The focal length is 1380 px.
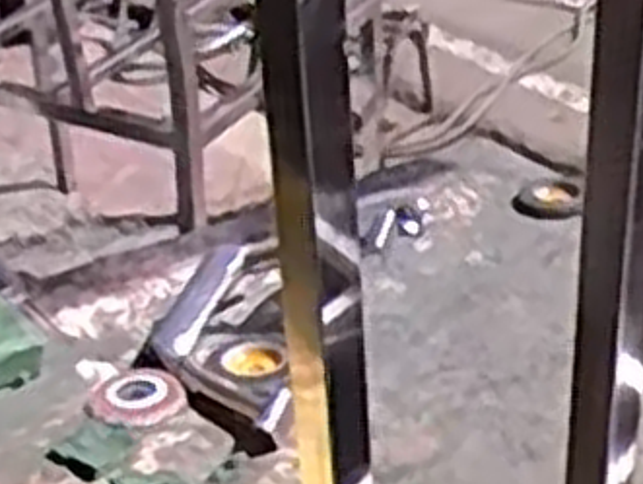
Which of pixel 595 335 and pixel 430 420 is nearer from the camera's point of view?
pixel 595 335

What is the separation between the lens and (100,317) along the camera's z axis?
1382 mm

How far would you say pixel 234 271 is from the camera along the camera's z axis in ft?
4.296

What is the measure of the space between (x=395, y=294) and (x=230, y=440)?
0.920 ft

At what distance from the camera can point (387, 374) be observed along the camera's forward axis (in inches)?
48.95

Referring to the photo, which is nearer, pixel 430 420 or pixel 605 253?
pixel 605 253

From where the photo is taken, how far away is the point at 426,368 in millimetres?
1244

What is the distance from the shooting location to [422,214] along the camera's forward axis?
4.850ft

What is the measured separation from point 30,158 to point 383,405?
1.512m

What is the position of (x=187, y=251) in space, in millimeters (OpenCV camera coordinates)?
(-140, 11, 1460)

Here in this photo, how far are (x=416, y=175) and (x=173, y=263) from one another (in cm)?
33.0

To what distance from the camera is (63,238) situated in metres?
2.343

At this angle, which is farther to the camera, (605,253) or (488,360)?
(488,360)

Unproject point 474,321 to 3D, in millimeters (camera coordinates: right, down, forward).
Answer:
(148, 77, 1326)

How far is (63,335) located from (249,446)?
0.280 m

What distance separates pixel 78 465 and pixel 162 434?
7.5cm

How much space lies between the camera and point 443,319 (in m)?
1.325

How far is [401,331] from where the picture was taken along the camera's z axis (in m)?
1.297

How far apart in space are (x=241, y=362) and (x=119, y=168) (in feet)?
4.521

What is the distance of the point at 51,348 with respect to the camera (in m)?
1.267

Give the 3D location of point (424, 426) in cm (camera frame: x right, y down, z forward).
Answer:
(8.8, 15.8, 116.9)
